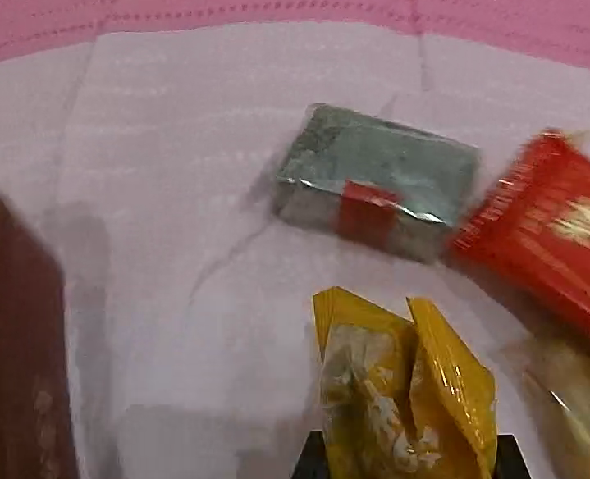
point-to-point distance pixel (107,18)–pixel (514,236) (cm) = 22
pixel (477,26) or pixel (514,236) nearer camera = pixel (514,236)
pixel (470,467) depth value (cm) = 8
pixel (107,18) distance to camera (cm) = 23
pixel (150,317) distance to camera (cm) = 16
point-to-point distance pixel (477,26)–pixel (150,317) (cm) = 20
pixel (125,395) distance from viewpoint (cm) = 15
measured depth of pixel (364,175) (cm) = 16
